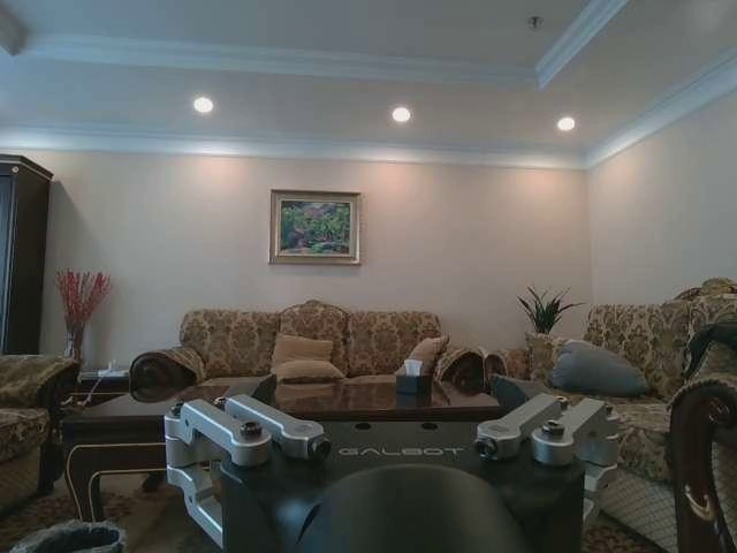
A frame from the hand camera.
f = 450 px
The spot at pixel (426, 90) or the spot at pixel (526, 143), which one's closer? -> the spot at pixel (426, 90)
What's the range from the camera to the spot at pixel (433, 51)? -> The depth is 3.02 m.
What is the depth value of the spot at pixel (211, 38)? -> I'd estimate 2.86 m.
